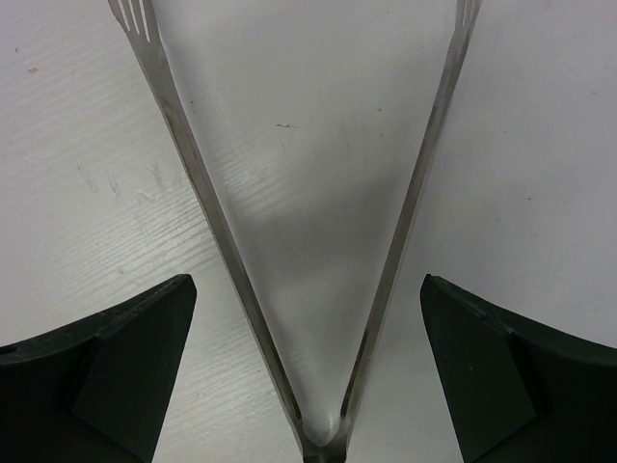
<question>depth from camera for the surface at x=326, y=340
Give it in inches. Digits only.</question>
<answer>7.7</answer>
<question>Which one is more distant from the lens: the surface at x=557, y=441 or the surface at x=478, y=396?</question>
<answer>surface at x=478, y=396</answer>
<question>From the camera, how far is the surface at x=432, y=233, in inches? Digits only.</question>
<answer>7.5</answer>
